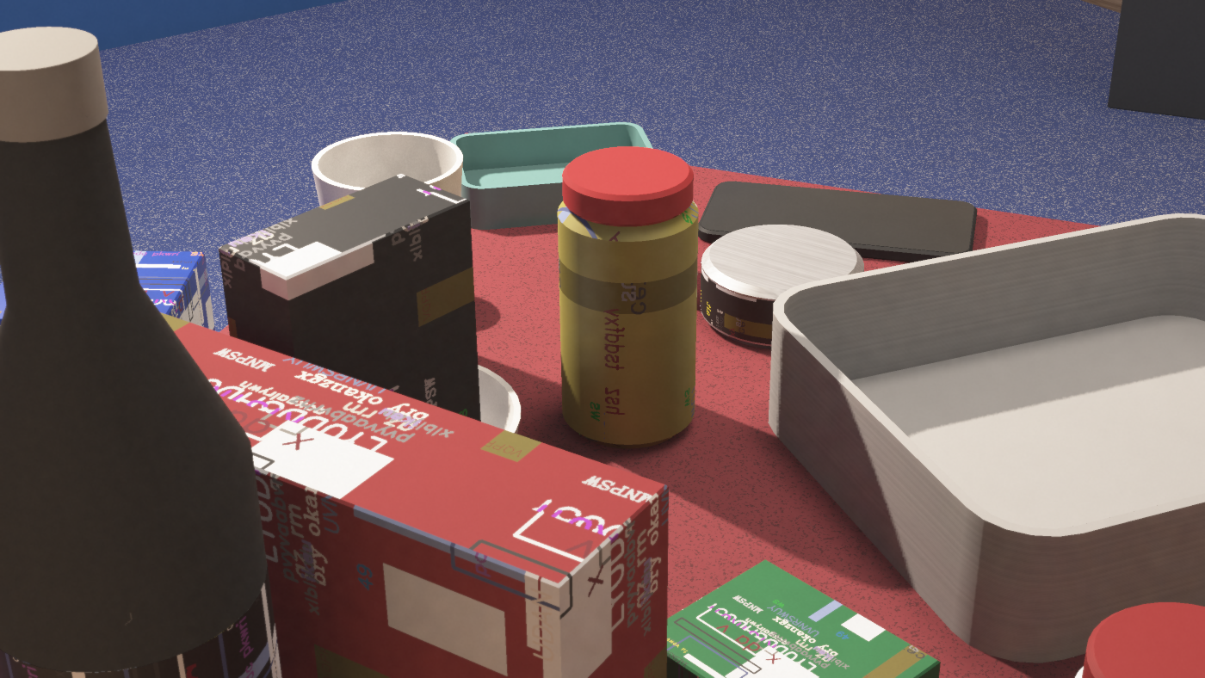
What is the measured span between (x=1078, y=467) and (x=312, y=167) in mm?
382

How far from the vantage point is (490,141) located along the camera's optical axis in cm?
107.4

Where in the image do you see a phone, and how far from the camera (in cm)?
(846, 218), 100.0 cm

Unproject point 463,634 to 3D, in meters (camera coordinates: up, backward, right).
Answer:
(-0.083, -0.485, -0.039)

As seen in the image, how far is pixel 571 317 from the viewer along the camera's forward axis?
2.542 feet

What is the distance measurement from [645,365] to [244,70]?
3089 millimetres

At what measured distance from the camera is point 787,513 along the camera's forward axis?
0.753 metres

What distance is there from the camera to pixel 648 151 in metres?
0.777

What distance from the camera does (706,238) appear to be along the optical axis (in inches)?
38.99

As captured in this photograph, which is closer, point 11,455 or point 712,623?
point 11,455

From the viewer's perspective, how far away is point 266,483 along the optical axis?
50.5cm

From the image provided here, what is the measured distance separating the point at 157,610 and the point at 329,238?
195 mm

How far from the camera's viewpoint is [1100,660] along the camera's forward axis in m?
0.512

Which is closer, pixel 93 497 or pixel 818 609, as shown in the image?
pixel 93 497

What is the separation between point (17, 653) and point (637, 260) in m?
0.369

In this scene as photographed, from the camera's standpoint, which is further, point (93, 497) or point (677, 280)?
point (677, 280)

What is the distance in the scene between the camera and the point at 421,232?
61.0 centimetres

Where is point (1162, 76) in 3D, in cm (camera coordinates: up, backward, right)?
(51.9, -338.9, 110.5)
